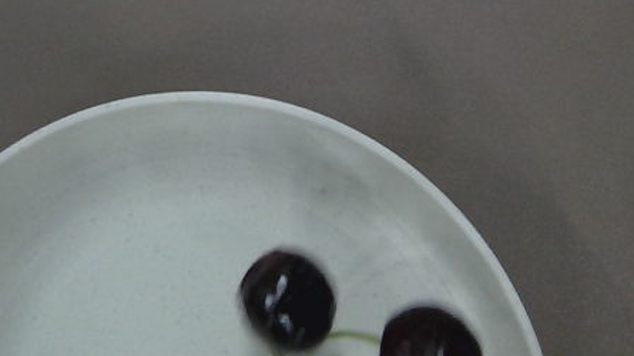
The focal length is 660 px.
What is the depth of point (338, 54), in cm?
22.1
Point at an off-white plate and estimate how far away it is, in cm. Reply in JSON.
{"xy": [59, 288], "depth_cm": 20.5}
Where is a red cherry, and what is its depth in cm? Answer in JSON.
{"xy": [285, 299], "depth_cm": 19.4}
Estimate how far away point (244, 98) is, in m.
0.20
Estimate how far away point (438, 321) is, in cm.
19.0
